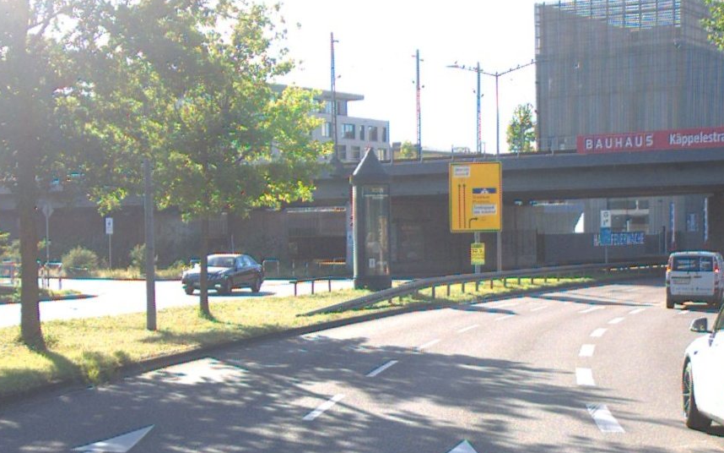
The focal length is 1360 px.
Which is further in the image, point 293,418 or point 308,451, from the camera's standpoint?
point 293,418

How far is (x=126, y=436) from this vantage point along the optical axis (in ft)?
43.3

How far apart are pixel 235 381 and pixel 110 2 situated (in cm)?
641

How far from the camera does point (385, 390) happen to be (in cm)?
1876

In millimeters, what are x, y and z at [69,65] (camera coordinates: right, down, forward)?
(-4798, -2509, 22861)

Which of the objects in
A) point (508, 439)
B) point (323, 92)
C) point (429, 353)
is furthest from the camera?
point (323, 92)

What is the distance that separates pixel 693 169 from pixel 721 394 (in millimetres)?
65056

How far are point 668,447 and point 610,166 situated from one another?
65374mm

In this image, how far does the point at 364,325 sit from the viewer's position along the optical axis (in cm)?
3502

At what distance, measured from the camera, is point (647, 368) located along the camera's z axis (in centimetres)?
2342

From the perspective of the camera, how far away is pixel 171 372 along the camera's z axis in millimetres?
20724

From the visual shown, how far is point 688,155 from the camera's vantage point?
74.0 metres

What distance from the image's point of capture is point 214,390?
58.8 ft

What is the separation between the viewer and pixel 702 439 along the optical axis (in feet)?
45.4

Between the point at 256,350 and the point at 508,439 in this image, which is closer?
the point at 508,439

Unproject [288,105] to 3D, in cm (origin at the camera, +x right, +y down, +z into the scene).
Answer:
(-187, -291, 3482)

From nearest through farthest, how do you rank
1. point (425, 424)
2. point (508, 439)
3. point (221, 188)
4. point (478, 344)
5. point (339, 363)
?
point (508, 439) → point (425, 424) → point (339, 363) → point (478, 344) → point (221, 188)

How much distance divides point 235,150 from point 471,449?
20.8 meters

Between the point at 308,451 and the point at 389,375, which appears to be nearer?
the point at 308,451

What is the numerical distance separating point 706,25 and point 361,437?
11.7m

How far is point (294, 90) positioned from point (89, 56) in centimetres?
1272

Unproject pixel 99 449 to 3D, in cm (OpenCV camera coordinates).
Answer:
(-234, 189, 1222)

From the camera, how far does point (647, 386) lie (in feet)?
65.7
